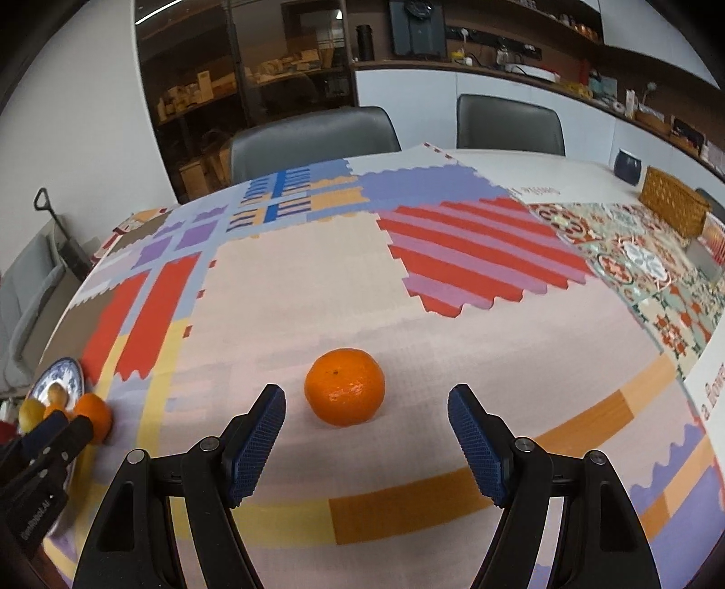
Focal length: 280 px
- So how far is the spot at (498,512) from the spot at (218,98)? Give it in cm.
- Around 132.5 cm.
- the spot at (143,244) vs the spot at (390,370), which is further away
- The spot at (143,244).
- If I'm looking through this camera, how far away is the spot at (547,157)? Give it in cm.
- Around 50.4 cm.
